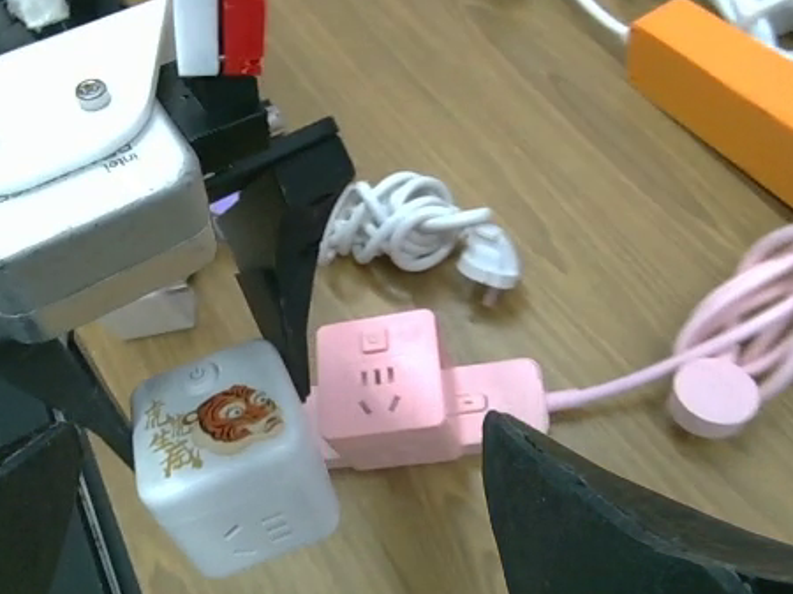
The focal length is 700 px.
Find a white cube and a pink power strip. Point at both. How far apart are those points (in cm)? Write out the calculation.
White cube: pixel (231, 473), depth ≈ 21.8 cm
Pink power strip: pixel (392, 406), depth ≈ 31.9 cm
Offset in the image plane ≈ 6.4 cm
Depth offset = 31.9 - 21.8 = 10.1 cm
Straight-line distance = √(offset in the image plane² + depth offset²) = √(6.4² + 10.1²) = 12.0 cm
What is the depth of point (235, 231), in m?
0.239
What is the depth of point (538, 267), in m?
0.416
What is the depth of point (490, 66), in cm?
48.8
